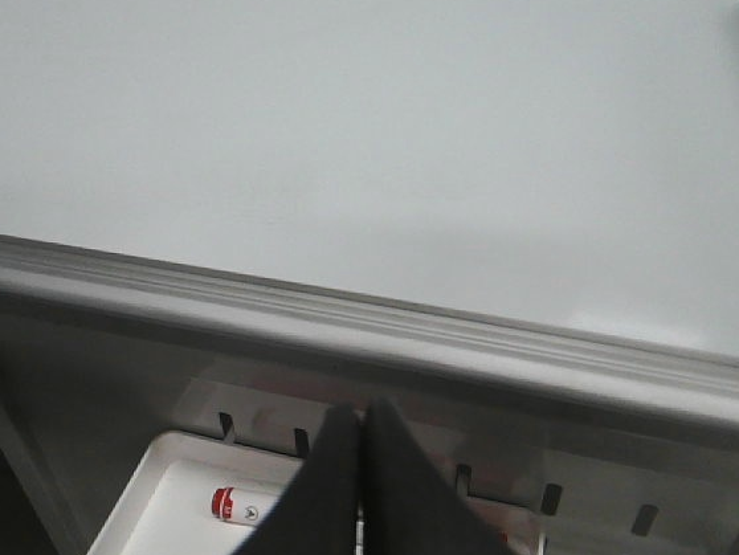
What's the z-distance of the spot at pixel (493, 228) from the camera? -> 216 millimetres
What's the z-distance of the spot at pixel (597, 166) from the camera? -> 231 millimetres
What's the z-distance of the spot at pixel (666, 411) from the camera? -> 181 millimetres
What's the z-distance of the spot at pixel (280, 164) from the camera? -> 236 millimetres
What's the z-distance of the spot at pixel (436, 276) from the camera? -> 207 millimetres
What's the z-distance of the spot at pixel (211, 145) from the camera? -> 243 millimetres
